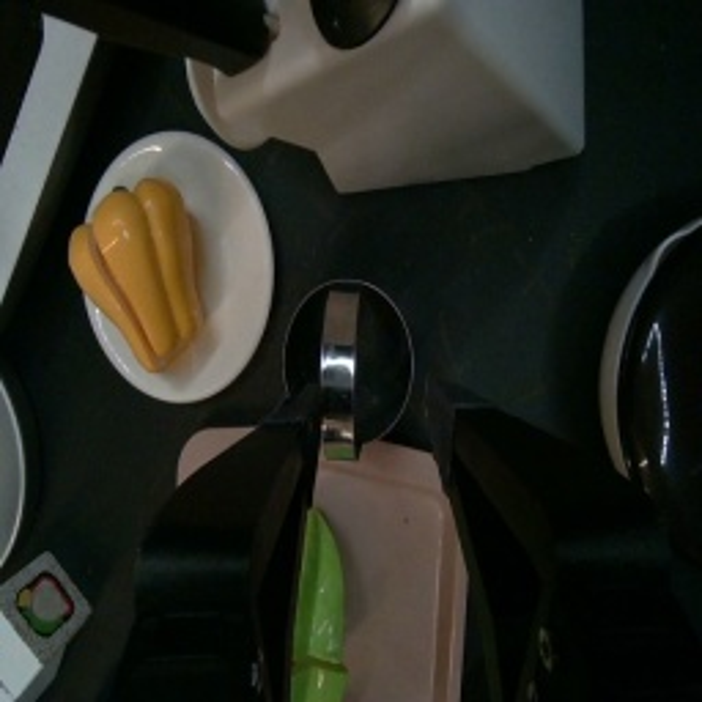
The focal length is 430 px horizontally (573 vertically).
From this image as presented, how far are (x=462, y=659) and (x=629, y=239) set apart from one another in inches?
7.29

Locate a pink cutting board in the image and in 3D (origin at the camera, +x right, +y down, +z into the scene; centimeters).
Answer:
[371,579], at (1.2, 9.5, 24.0)

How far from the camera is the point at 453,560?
228 mm

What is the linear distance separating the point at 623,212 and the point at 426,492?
5.69 inches

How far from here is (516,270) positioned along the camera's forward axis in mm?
218

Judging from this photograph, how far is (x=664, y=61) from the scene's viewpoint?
0.202 m

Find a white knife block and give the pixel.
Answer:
(412, 97)

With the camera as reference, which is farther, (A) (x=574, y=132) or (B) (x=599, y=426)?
(B) (x=599, y=426)

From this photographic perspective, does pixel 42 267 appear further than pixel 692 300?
Yes

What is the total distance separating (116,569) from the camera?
26.0 centimetres

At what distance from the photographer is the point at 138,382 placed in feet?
0.782

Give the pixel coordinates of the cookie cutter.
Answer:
(344, 360)

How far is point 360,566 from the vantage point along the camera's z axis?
0.240 m

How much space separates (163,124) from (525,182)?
0.194 meters

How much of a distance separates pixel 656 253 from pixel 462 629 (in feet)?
0.548

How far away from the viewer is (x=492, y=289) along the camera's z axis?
22.0 cm

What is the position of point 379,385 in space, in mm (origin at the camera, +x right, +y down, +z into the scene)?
(15, 13, 223)

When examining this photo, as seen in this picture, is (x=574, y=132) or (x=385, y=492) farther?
(x=385, y=492)

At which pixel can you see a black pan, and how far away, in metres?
[667, 344], 0.187 metres

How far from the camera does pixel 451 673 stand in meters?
0.232

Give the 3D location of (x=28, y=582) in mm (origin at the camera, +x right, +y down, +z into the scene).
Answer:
(-186, 100, 246)
